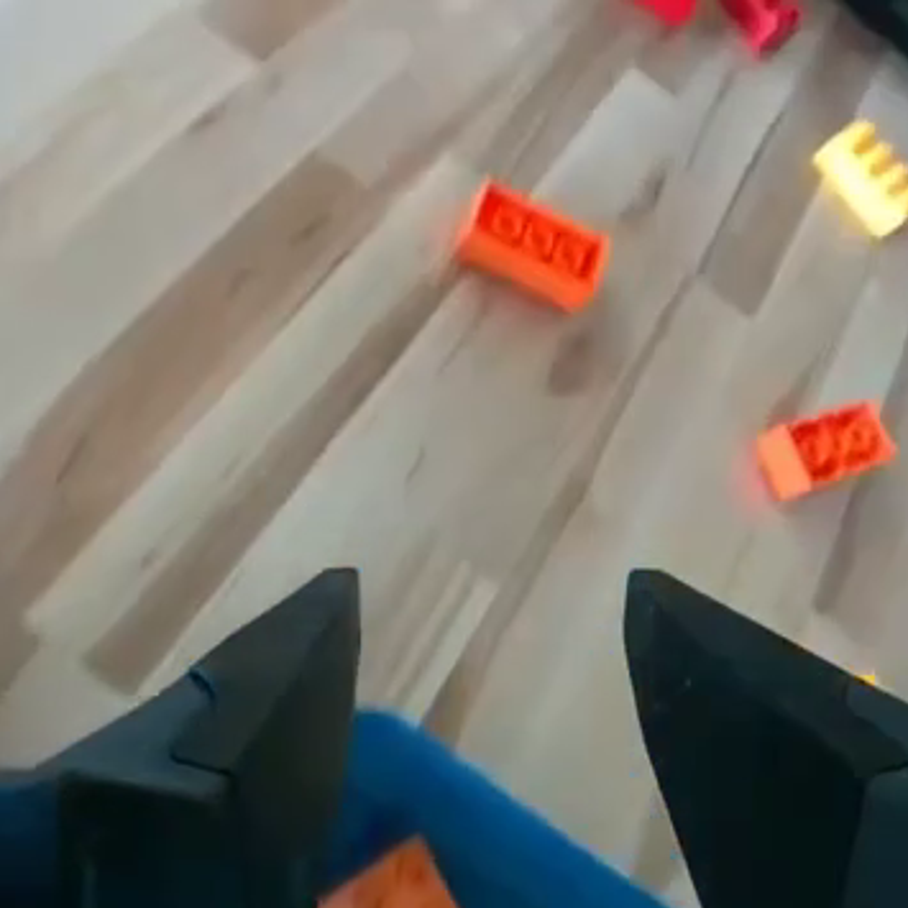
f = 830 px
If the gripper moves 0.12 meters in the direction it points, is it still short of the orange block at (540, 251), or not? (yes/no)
yes
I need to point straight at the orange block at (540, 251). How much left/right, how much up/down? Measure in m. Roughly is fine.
0.04 meters to the right; 0.02 meters up
